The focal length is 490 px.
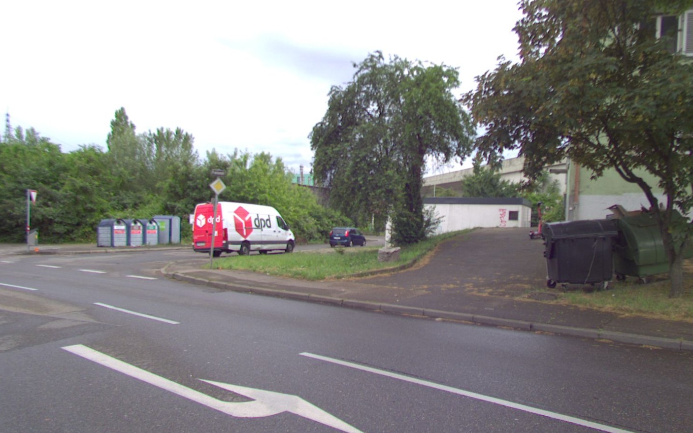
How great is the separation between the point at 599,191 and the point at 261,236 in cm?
1605

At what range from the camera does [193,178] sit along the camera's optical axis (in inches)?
1477

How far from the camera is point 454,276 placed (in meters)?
12.4

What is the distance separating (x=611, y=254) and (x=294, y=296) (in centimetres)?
672

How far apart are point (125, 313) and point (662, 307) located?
946 centimetres

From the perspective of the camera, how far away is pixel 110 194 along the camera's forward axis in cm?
3909

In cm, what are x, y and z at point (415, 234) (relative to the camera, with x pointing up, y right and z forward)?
(-64, 262, 1840)

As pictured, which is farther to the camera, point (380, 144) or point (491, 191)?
point (491, 191)

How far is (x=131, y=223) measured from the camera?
30.9m

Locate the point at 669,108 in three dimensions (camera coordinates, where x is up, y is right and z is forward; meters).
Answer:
(1.62, 5.00, 7.43)

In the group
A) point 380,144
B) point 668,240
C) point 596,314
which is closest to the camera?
point 596,314

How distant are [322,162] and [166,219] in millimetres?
18847

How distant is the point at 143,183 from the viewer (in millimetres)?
44752

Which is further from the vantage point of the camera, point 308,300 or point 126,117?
point 126,117

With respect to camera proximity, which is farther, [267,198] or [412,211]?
[267,198]

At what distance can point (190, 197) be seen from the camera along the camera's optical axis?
124 feet

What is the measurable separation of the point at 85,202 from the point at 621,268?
117ft

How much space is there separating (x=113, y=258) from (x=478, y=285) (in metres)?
19.5

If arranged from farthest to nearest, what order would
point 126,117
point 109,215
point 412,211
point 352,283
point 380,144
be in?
point 126,117 > point 109,215 > point 412,211 > point 380,144 > point 352,283

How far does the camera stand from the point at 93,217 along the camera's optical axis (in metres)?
36.2

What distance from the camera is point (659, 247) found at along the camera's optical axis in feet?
30.9

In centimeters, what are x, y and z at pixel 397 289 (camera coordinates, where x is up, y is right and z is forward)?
(-162, 118, 1119)

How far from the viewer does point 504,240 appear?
16.7 m
